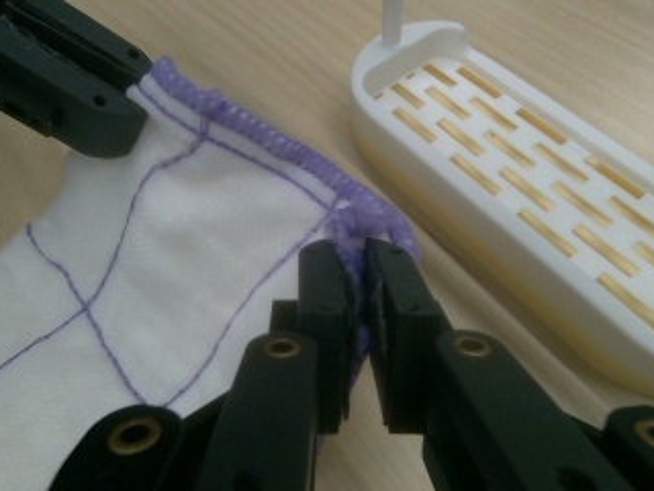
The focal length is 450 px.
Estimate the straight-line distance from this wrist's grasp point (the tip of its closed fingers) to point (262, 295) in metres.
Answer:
0.026

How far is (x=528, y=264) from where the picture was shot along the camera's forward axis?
14.0 cm

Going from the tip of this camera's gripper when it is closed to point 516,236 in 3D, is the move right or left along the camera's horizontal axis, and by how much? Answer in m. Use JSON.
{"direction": "right", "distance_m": 0.055}

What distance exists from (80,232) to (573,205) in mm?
178

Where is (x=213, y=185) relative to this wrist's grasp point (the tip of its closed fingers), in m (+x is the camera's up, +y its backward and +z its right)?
(0.023, -0.005, -0.034)

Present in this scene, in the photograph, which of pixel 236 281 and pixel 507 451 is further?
pixel 236 281

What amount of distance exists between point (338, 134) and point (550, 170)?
0.083 metres

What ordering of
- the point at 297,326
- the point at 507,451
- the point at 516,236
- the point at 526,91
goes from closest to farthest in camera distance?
1. the point at 507,451
2. the point at 297,326
3. the point at 516,236
4. the point at 526,91

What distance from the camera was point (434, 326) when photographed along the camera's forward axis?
2.91 inches

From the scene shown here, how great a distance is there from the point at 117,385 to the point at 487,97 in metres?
0.172

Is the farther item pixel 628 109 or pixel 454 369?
pixel 628 109

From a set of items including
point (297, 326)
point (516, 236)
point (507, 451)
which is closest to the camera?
point (507, 451)

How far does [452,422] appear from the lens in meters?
0.063

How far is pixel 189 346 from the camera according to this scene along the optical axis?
0.135 meters

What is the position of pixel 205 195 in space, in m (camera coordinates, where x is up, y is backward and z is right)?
(0.014, -0.119, -0.033)

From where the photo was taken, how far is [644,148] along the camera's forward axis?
180 millimetres

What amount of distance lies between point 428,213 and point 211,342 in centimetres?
9.0

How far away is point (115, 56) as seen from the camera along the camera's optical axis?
103mm

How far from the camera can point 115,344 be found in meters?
0.143

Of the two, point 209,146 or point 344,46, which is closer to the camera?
point 209,146

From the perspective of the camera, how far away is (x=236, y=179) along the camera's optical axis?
0.376 feet

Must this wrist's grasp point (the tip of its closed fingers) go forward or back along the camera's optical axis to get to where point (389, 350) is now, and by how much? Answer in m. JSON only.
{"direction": "back", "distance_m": 0.035}

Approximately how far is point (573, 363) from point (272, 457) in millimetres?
125

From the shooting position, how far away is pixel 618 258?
145mm

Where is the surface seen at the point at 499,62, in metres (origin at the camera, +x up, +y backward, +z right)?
(0.084, -0.207, 0.079)

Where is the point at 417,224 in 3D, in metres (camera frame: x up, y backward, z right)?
(0.008, -0.167, 0.034)

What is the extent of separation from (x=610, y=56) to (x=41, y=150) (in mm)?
261
